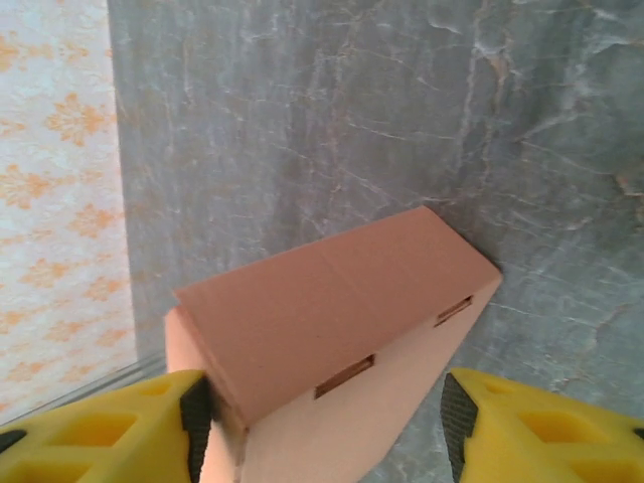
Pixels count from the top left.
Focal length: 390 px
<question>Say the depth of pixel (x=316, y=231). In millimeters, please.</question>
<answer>It's roughly 212 millimeters from the lens.</answer>
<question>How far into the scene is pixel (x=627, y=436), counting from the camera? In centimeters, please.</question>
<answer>6.1 centimeters or so.</answer>
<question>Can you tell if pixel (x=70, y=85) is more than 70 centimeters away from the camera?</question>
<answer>no</answer>
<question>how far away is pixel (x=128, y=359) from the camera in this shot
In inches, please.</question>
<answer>Approximately 29.9 inches.</answer>
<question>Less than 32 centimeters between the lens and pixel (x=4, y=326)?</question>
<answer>no</answer>
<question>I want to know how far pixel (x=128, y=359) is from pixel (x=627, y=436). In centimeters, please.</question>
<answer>approx 84.7 centimeters</answer>
